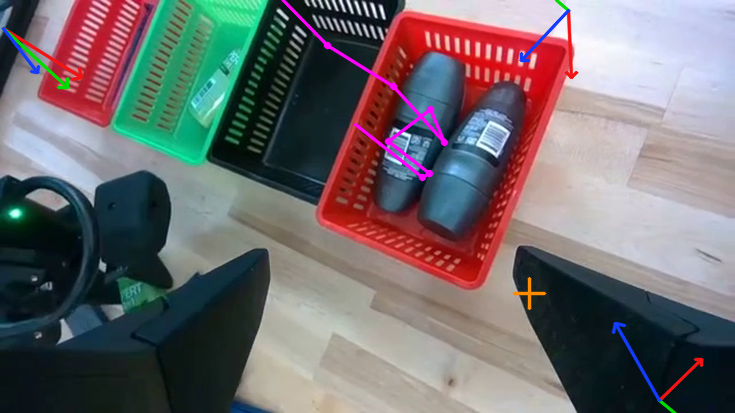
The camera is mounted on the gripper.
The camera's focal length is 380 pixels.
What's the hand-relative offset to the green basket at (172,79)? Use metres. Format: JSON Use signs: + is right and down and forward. {"right_m": -0.196, "down_m": -0.042, "forward_m": 0.280}
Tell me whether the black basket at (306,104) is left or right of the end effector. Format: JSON {"result": "left"}
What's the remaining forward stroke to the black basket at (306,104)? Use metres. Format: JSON {"result_m": 0.243}
